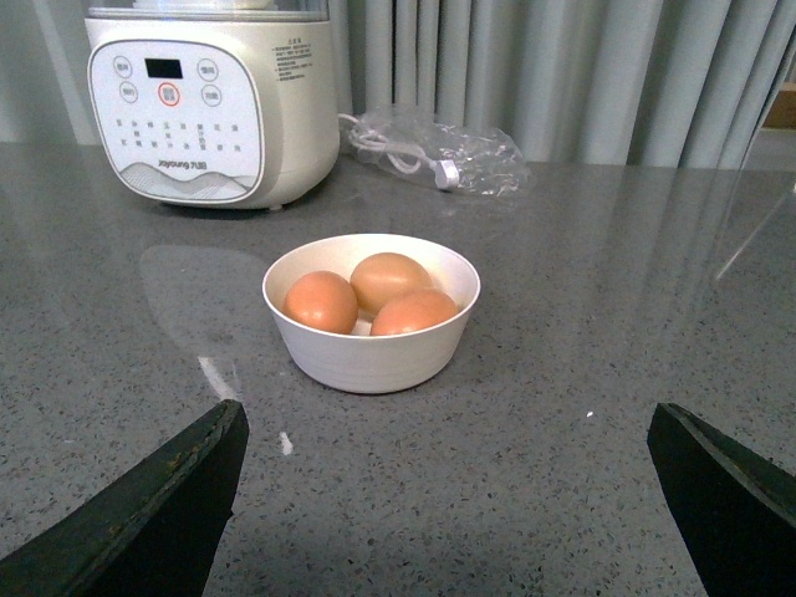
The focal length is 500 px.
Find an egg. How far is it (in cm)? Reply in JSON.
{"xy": [321, 299], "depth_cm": 26.8}
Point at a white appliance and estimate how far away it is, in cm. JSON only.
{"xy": [214, 98], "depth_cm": 40.1}
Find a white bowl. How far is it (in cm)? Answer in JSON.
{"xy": [361, 363], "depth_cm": 23.9}
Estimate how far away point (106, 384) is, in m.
0.266
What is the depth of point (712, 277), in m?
0.388
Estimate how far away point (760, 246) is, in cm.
44.3
